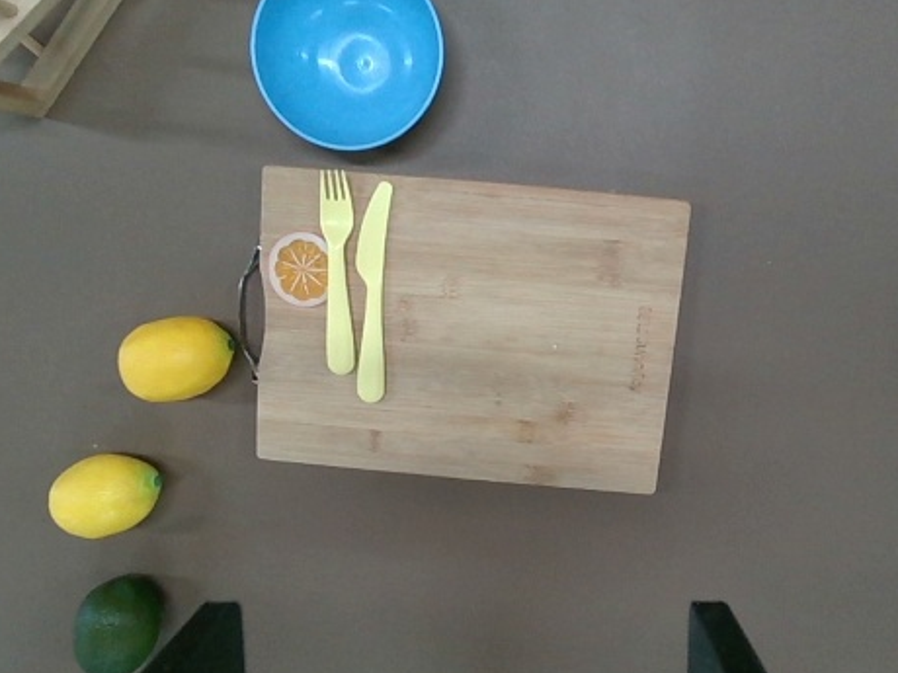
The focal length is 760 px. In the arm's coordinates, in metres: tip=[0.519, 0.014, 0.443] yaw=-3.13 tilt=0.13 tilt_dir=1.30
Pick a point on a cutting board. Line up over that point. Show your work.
Cutting board: pixel (530, 295)
Where the gripper would land: (522, 291)
Offset right in the picture ≈ 0.005 m
Offset up in the picture ≈ -0.003 m
Picture right, in the arm's axes = (cos(yaw), sin(yaw)) = (cos(-3.13), sin(-3.13)) = (-1.000, -0.012)
Picture up, in the arm's axes = (-sin(yaw), cos(yaw)) = (0.012, -1.000)
Move = offset right × picture right + offset up × picture up = 0.005 × (-1.000, -0.012) + (-0.003) × (0.012, -1.000) = (-0.005, 0.003) m
New position = tip + move = (0.519, 0.014) + (-0.005, 0.003) = (0.514, 0.017) m
Length of the move = √((-0.005)² + 0.003²) = 0.006 m
Lined up already (within 0.02 m)? 0.006 < 0.02, so yes
